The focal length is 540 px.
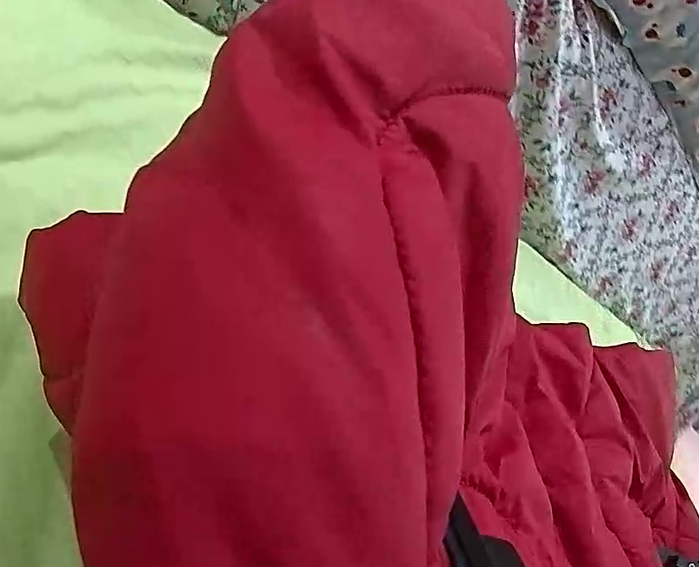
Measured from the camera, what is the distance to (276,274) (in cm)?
7.3

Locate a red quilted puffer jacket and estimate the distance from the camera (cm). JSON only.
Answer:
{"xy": [281, 341], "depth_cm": 7.0}

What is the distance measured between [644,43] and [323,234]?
703 mm

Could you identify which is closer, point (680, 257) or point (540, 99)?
point (540, 99)

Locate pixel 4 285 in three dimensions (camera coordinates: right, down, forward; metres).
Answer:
(-0.159, -0.004, 0.212)

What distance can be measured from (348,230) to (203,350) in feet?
0.090

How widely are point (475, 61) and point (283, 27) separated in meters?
0.040

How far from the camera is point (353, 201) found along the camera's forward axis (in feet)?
0.268

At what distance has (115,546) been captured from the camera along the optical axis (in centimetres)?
5.9

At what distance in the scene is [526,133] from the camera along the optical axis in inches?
22.82

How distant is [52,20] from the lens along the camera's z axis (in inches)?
11.81

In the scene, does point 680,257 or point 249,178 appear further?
point 680,257

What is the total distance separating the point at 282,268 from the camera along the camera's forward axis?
2.90 inches

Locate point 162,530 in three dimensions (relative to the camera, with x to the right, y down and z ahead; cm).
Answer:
(-2.4, 3.1, 5.9)

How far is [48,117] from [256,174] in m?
0.272

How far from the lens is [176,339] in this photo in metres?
0.068

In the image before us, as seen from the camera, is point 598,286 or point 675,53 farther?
point 598,286

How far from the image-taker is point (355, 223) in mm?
80
